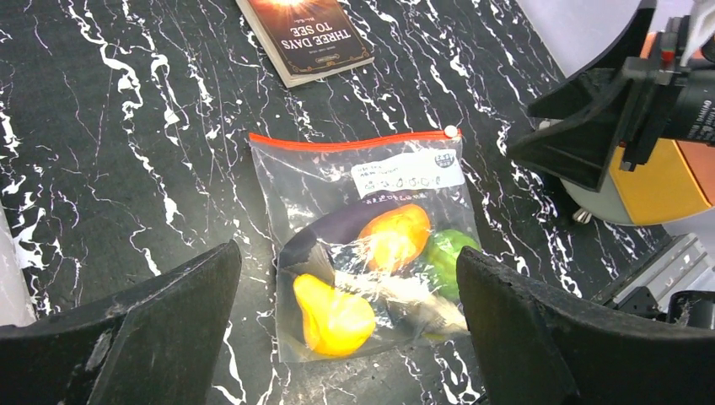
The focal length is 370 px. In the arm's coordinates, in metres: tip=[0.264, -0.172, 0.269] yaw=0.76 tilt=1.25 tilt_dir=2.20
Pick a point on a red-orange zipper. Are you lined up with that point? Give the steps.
Red-orange zipper: at (430, 135)
Spot straight below the gripper: (260, 304)
Gap right in the image ~ 0.183 m
Gap up in the image ~ 0.207 m
Image right, in the arm's axes = (cos(yaw), sin(yaw)) = (cos(0.76), sin(0.76)) = (0.725, 0.689)
Image up, in the arm's axes = (-sin(yaw), cos(yaw)) = (-0.689, 0.725)
Move = gap right * image right + gap up * image up = 0.183 * (0.725, 0.689) + 0.207 * (-0.689, 0.725) = (-0.010, 0.276) m
Target = tip + move = (0.264, -0.172) + (-0.010, 0.276) = (0.254, 0.104) m
Distance to move = sqrt((-0.010)**2 + 0.276**2) = 0.276 m
Lined up (within 0.02 m)? 0.276 >= 0.02, so no
